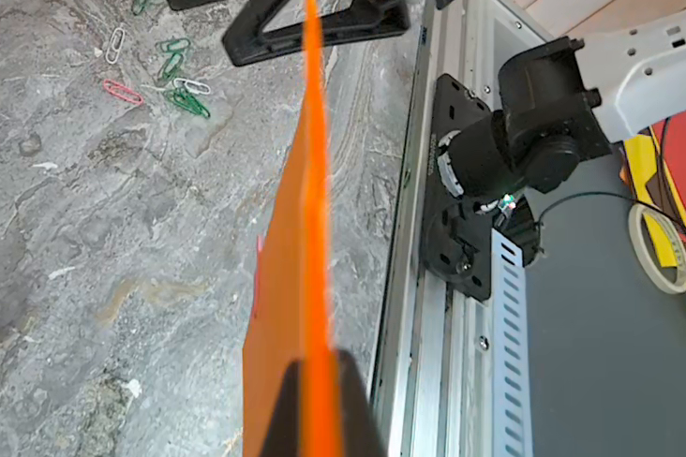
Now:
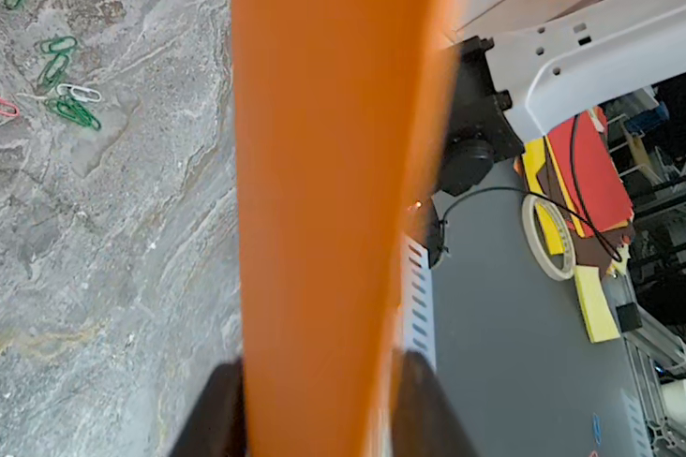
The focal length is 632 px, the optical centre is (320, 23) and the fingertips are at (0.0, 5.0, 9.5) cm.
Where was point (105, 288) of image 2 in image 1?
[213, 253]
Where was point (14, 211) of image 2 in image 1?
[139, 181]
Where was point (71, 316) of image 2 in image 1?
[185, 273]
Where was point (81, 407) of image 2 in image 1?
[192, 349]
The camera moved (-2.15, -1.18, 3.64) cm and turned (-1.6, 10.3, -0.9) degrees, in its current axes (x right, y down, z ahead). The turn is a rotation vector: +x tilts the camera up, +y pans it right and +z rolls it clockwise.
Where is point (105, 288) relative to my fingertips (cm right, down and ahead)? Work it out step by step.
Same point in image 1: (213, 253)
Lens distortion: small
Corrected for the turn = (213, 253) rotated by (1.6, -10.3, 0.9) degrees = (89, 241)
Disparity in y = 241 - 288 = -47 px
Pixels from centre = 241 - 23 = 218 px
Depth = (focal length * move down - pixels from centre * move ahead) / disparity = (632 * (-1.18) - 218 * 3.64) / (-47) = (-745.76 - 793.52) / (-47) = -1539.28 / (-47) = 32.8 cm
Right of the camera ≈ -11.2 cm
Down from the camera ≈ 12.9 cm
From the fingertips = (right, down, depth) - fingertips = (-11.2, 12.9, 32.8) - (0.0, 5.0, 9.5) = (-11.2, 7.9, 23.3) cm
If I closed now, would that point be between the fingertips? no
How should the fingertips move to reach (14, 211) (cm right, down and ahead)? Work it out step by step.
Same point in image 1: (139, 181)
Lens distortion: small
Corrected for the turn = (139, 181) rotated by (1.6, -10.3, 0.9) degrees = (7, 169)
Disparity in y = 169 - 211 = -42 px
Pixels from centre = 169 - 23 = 146 px
Depth = (focal length * move down - pixels from centre * move ahead) / disparity = (632 * (-1.18) - 146 * 3.64) / (-42) = (-745.76 - 531.44) / (-42) = -1277.2 / (-42) = 30.4 cm
Right of the camera ≈ -14.8 cm
Down from the camera ≈ 8.5 cm
From the fingertips = (right, down, depth) - fingertips = (-14.8, 8.5, 30.4) - (0.0, 5.0, 9.5) = (-14.8, 3.5, 20.9) cm
If I closed now, would that point be between the fingertips? no
